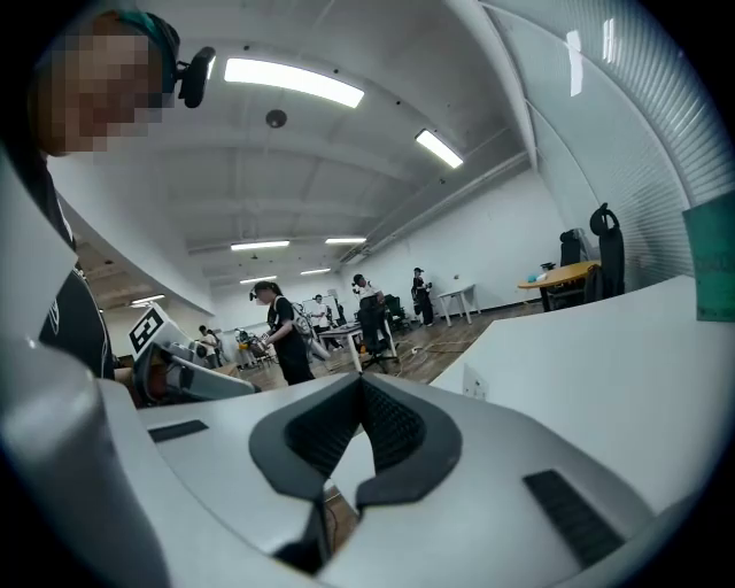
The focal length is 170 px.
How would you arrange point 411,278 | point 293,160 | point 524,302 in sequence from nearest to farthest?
point 293,160, point 524,302, point 411,278

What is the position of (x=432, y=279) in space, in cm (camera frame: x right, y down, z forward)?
(200.3, -34.4, 495.6)

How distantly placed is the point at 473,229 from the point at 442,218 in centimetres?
92.0

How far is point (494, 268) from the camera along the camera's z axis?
3538mm

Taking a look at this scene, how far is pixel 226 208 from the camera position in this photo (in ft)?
9.896

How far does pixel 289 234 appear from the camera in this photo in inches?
195.42

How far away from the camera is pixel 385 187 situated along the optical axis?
13.846 ft

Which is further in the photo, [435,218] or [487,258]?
[435,218]

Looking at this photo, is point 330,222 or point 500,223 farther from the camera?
point 330,222

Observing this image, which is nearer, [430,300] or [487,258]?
[487,258]

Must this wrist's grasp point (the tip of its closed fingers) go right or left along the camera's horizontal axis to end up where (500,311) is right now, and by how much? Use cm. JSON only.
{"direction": "right", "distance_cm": 315.5}

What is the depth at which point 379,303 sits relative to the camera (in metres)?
2.832

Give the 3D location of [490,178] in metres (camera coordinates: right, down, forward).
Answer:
(2.658, -2.378, 2.810)

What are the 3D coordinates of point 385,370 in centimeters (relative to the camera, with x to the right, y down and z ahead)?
(32.5, 125.8, 261.0)

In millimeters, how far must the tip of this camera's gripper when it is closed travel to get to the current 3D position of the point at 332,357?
4474

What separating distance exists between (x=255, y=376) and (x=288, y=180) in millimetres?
4979

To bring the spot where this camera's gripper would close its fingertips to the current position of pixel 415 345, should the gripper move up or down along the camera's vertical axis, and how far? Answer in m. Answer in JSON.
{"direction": "down", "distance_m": 1.060}

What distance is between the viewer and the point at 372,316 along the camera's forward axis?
269.6 cm

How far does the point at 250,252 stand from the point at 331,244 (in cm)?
280.2

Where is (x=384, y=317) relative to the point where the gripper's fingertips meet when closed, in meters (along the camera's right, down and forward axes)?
(0.327, 0.385, 2.746)

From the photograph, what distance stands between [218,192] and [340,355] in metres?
4.575

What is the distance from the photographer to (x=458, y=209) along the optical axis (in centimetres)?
391.4

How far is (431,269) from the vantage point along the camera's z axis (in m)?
4.920

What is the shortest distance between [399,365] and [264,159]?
4226 mm

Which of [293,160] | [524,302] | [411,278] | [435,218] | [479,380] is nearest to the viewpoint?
[479,380]

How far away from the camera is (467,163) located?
3053mm

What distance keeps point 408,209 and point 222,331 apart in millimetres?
7896
